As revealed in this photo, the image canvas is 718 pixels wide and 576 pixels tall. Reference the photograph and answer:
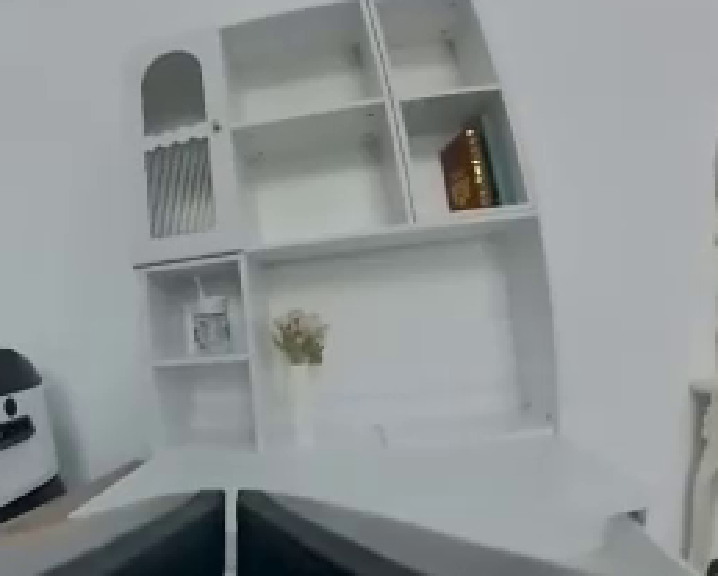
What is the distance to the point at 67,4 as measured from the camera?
128.2 centimetres

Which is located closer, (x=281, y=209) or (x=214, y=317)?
(x=214, y=317)

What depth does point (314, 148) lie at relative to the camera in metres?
1.219

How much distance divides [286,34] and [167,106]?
1.382 feet

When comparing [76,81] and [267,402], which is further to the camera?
[76,81]

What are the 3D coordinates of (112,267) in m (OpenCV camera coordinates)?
(-0.805, -0.070, 1.211)

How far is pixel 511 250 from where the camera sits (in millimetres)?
1181

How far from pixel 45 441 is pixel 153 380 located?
0.460 m

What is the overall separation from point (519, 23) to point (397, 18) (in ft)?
1.496

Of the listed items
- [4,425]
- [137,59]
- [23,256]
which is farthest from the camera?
[23,256]

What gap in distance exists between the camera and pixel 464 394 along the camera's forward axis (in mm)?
1210

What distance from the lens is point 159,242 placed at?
965 millimetres

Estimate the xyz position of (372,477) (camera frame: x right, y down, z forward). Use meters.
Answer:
(0.041, 0.386, 0.834)

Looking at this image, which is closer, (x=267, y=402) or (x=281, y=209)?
(x=267, y=402)

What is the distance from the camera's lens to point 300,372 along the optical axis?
42.51 inches

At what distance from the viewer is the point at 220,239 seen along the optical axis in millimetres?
968

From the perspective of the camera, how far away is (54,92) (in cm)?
125.4

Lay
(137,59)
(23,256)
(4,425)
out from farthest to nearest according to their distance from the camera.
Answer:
(23,256)
(137,59)
(4,425)

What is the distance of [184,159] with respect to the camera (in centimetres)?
98.5

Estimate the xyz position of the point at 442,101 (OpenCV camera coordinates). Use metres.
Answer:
(0.227, -0.470, 1.047)

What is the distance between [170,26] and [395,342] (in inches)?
53.13

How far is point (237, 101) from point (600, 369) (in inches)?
51.63

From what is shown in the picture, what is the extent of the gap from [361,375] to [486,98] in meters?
0.816
